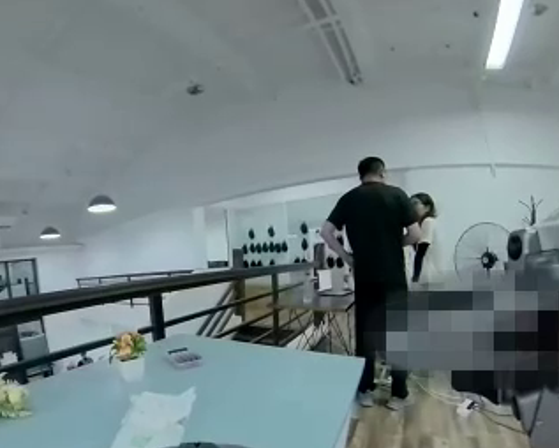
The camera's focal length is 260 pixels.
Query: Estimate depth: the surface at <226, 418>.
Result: The surface at <226, 418> is at a depth of 43 centimetres.
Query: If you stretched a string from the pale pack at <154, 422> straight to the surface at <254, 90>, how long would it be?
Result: The Euclidean distance from the pale pack at <154, 422> to the surface at <254, 90> measures 424 centimetres.
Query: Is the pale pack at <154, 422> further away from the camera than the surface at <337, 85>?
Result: no
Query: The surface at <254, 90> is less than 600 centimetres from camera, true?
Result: yes
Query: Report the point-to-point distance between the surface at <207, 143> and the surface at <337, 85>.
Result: As the crow flies, the surface at <207, 143> to the surface at <337, 85> is 207 centimetres.
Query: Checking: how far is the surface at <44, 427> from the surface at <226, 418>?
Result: Measured point to point, the surface at <44, 427> and the surface at <226, 418> are 39 centimetres apart.
